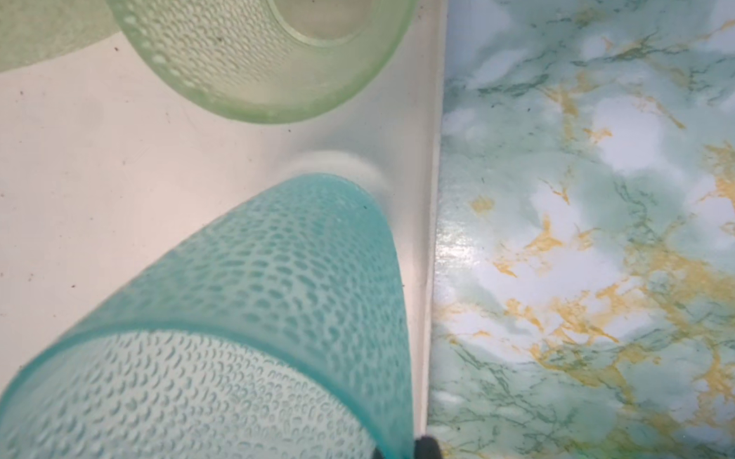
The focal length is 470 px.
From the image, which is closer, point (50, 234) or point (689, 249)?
point (689, 249)

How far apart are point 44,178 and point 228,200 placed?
8.0cm

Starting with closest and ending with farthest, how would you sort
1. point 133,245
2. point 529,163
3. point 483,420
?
point 529,163 < point 133,245 < point 483,420

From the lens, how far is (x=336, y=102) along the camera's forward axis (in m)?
0.109

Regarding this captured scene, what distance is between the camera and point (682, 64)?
6.81 inches

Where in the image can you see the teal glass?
[210,408]

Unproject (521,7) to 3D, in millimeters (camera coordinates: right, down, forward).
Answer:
(59, -79, 171)

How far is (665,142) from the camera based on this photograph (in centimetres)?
18.4

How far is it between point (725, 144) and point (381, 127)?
0.456 ft

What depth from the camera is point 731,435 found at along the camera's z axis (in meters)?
0.230

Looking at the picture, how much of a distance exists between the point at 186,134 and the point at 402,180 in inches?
3.59

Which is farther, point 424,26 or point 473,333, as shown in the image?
point 473,333

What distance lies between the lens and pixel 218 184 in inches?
8.03

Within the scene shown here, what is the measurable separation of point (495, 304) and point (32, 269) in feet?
0.693

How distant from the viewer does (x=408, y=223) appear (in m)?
0.202

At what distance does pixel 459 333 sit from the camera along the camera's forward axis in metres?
0.222

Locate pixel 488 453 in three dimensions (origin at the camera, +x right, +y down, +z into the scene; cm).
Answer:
(6.3, 10.7, 24.5)

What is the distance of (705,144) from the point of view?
0.599ft
